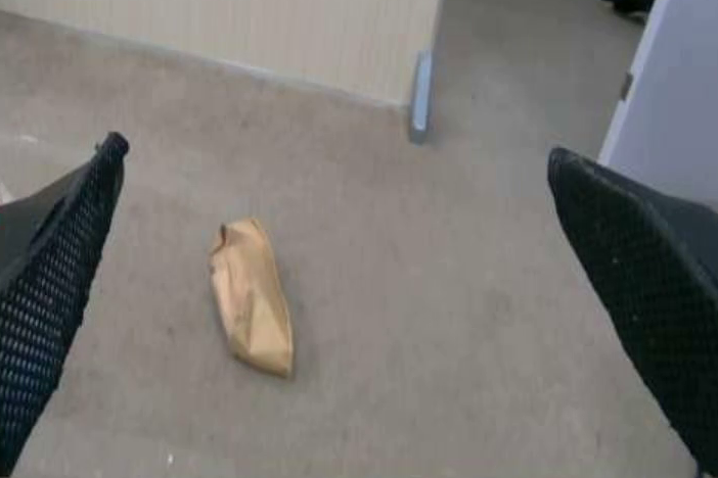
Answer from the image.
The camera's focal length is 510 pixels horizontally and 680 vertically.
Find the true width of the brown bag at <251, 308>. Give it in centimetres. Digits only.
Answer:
8.3
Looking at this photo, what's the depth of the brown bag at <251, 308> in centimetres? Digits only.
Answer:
60.4
